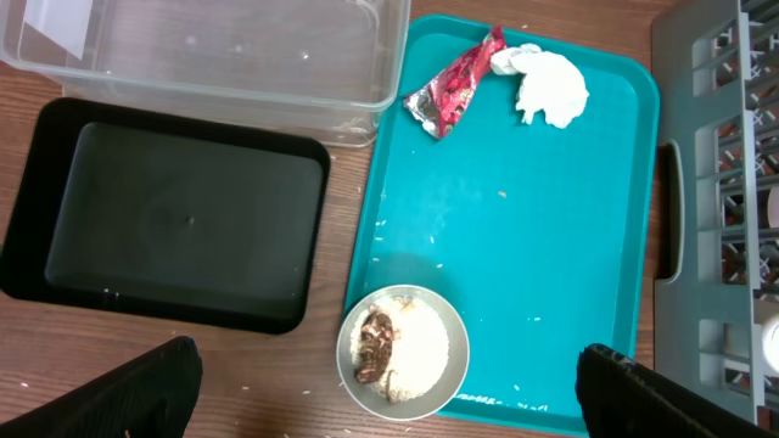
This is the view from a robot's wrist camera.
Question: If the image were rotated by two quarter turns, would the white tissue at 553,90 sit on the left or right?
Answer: Left.

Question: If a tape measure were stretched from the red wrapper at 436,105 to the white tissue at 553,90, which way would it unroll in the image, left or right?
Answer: Right.

